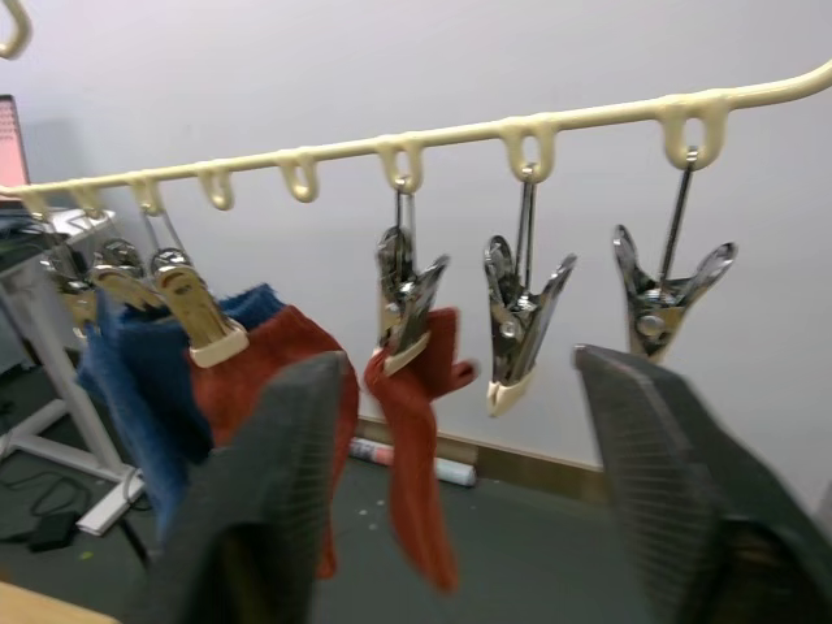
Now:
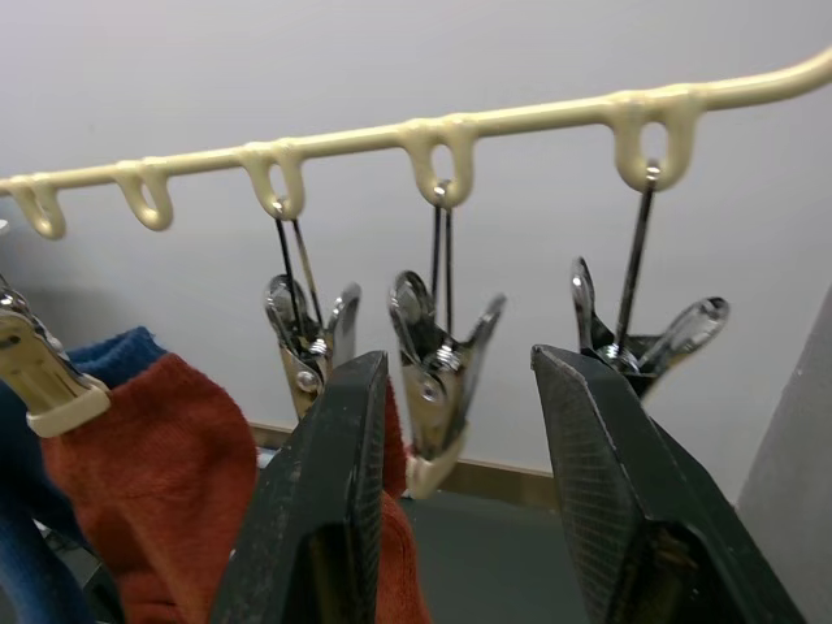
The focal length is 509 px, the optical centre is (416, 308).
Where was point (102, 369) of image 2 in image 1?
[238, 317]
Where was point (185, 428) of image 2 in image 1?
hidden
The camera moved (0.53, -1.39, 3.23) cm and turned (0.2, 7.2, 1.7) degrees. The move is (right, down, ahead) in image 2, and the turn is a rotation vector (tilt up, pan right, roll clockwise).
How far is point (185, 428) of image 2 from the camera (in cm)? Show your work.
Same point in image 1: hidden, so can't triangulate
Estimated depth ≈ 17.0 cm
